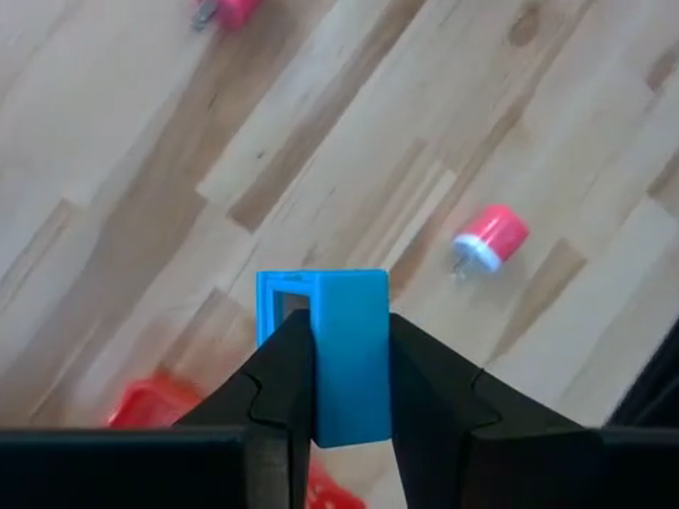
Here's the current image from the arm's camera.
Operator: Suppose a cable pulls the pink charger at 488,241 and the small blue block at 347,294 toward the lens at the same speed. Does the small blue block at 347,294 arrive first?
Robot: yes
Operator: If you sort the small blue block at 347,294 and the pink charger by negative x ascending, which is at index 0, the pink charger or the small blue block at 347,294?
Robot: the pink charger
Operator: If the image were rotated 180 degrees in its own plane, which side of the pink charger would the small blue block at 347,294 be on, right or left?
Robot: right
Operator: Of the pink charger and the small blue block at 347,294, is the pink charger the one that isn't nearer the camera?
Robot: yes
